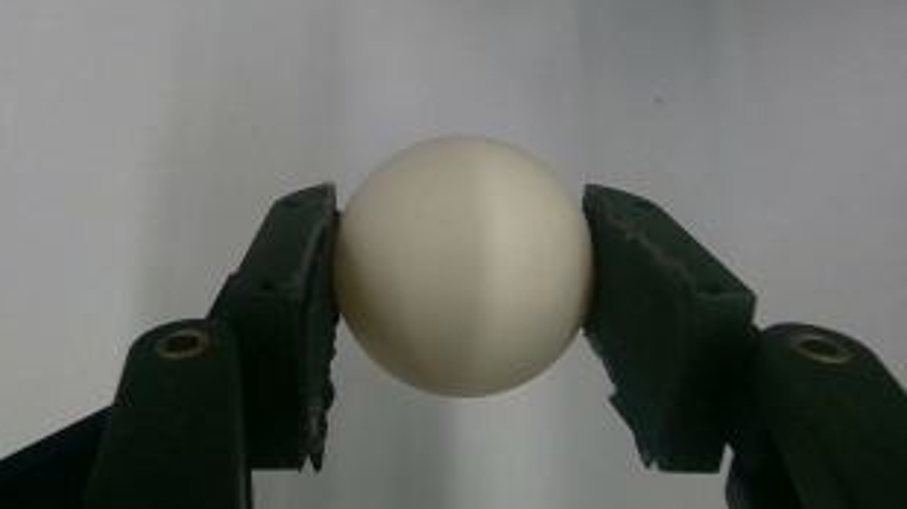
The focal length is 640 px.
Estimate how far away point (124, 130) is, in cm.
23.7
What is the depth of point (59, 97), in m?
0.245
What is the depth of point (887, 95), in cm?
19.4
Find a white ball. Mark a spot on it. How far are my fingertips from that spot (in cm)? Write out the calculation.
Where the fingertips would meet: at (458, 238), depth ≈ 11.4 cm
White ball: at (460, 238), depth ≈ 7.6 cm
Forward = object depth − fingertip depth = 7.6 − 11.4 = -3.8 cm
Right of the fingertips ≈ -0.3 cm
Down from the fingertips ≈ -0.2 cm
Total distance = √(forward² + right² + down²) = √((-3.8)² + (-0.3)² + (-0.2)²) = 3.8 cm
